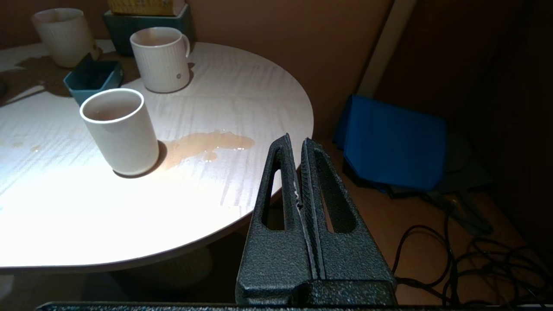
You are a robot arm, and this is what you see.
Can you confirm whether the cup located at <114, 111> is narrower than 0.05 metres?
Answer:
no
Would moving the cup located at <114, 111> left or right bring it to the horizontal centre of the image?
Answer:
right
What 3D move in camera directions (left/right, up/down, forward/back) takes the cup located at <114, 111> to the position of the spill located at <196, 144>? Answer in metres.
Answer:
right 0.093, down 0.041, forward 0.067
